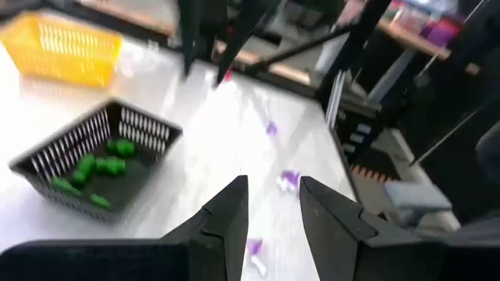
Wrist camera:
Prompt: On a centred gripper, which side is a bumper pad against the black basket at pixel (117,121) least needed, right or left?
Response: right

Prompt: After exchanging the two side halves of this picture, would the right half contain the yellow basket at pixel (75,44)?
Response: yes

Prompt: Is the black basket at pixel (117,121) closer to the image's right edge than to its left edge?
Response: no

